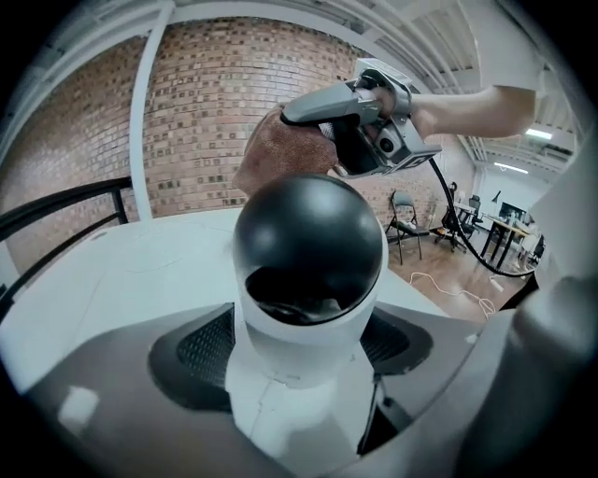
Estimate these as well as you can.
| the spot at pixel (x=299, y=138) distance to camera (millimeters) | 115 |
| the spot at pixel (x=429, y=228) distance from lens (millimeters) | 2364 |
| relative depth the spot at pixel (x=403, y=173) wrt the spot at pixel (x=182, y=244) (millimeters) | 1291 |
| further back: the spot at pixel (x=356, y=112) or the spot at pixel (x=230, y=222) | spot at pixel (x=230, y=222) |
| viewer distance to the spot at pixel (x=418, y=285) (millimeters) | 1100 |
